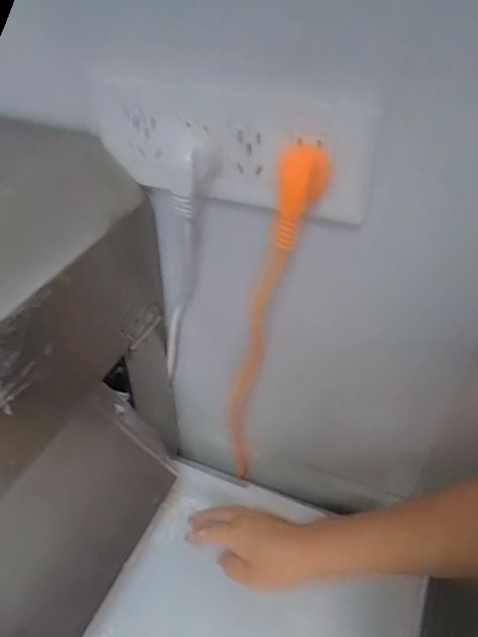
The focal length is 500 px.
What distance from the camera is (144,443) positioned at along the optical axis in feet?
1.628

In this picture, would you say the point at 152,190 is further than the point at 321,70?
Yes

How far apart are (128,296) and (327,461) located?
275 millimetres

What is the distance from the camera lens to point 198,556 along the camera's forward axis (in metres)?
0.505

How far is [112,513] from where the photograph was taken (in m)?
0.466

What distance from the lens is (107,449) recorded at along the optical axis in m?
0.470

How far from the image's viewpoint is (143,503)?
0.483 meters

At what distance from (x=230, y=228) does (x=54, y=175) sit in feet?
0.425

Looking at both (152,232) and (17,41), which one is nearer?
(17,41)

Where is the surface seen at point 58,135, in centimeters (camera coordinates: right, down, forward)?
(-12.7, -12.9, 35.2)

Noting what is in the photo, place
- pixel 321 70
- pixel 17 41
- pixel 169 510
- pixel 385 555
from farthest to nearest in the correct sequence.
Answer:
pixel 169 510 → pixel 385 555 → pixel 17 41 → pixel 321 70

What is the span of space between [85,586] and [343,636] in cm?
23.2

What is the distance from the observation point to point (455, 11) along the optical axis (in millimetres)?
178

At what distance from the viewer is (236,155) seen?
1.093ft

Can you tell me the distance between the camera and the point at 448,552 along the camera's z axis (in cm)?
37.6

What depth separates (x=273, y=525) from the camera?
1.467 feet

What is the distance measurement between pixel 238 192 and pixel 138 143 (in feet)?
0.265

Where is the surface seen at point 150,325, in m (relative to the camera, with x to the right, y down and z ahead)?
(-0.077, 0.006, 0.436)

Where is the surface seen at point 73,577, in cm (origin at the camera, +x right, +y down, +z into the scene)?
(-14.2, 22.1, 42.8)

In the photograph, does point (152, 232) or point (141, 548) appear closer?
point (152, 232)

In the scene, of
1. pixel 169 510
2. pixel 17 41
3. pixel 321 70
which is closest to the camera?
pixel 321 70

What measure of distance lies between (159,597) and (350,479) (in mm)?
226

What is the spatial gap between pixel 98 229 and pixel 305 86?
0.571 ft
